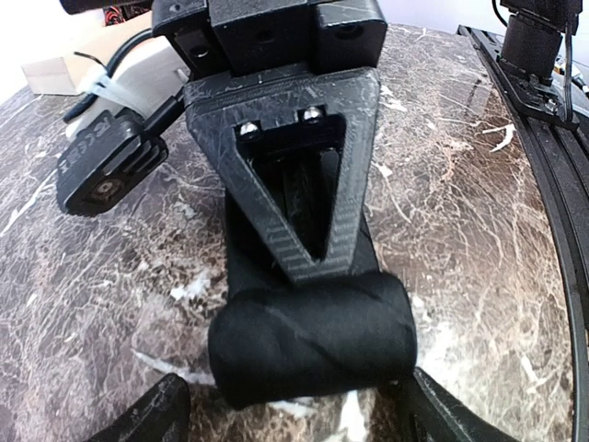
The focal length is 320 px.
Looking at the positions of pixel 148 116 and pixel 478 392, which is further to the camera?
pixel 148 116

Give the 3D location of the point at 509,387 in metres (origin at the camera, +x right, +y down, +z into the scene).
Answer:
(0.084, 0.062, 0.088)

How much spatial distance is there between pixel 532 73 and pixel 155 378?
1.264 feet

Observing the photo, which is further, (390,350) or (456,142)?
(456,142)

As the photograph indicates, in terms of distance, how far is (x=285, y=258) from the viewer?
0.104 metres

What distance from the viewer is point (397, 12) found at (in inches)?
16.75

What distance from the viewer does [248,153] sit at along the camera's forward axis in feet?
0.357

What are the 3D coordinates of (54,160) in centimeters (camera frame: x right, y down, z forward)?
(-19.0, -5.1, 20.7)

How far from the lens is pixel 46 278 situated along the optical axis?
0.438 feet

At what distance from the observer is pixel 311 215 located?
0.411 feet

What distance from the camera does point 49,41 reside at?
1.440 ft

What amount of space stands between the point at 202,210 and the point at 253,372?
0.315 feet

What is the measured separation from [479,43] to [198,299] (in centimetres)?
46.2

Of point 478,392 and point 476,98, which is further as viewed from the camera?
point 476,98

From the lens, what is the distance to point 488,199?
0.150 meters

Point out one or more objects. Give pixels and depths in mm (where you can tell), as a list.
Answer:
- marble table (479, 230): 137 mm
- black tie (313, 345)

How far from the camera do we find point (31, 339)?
0.111 meters

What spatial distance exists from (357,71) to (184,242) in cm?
10.6
